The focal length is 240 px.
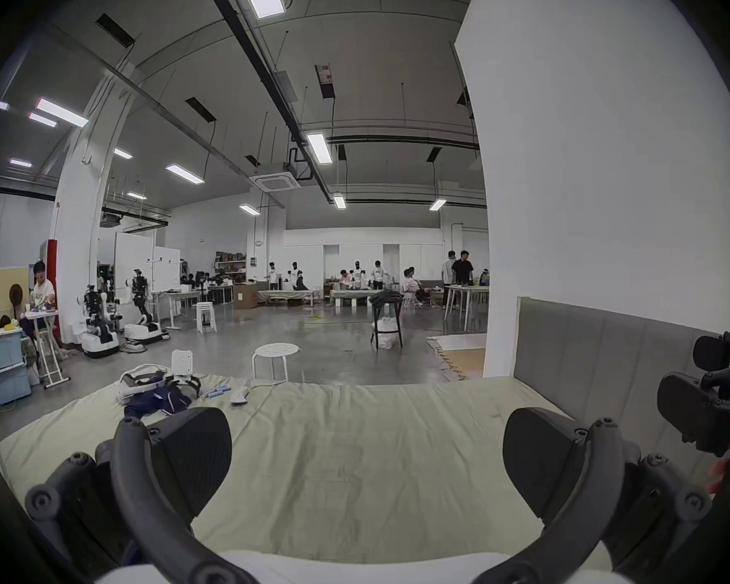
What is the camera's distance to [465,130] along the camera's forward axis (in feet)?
17.982

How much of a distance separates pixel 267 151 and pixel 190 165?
2865mm

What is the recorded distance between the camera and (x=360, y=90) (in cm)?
442.7

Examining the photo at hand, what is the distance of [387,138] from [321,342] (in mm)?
4122

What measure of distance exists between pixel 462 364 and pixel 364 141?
444.7 centimetres

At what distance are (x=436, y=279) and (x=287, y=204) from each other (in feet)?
19.770

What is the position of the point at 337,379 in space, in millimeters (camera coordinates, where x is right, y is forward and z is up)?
(-268, 2221, -838)

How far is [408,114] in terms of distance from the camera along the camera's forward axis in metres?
5.285

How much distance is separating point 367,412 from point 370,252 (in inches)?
301.10

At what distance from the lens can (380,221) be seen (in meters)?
8.315

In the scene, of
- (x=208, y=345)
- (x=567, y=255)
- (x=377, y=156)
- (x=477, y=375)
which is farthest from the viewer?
(x=377, y=156)

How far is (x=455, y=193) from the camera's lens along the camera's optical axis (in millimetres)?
8753

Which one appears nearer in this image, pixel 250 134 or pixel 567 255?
pixel 567 255

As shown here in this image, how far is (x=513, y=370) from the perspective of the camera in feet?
3.236

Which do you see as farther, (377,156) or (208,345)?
(377,156)

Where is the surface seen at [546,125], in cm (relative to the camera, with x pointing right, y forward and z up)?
(79.5, 69.3, 74.0)

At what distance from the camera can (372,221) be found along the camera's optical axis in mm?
8313

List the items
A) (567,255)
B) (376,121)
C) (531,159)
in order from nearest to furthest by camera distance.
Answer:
(567,255) < (531,159) < (376,121)

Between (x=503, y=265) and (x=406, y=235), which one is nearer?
(x=503, y=265)

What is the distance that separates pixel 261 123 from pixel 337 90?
7.958 ft

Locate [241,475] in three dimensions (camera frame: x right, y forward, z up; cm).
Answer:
(-30.3, 42.5, -44.6)

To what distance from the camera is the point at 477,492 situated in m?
0.374

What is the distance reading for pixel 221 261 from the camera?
26.461 feet
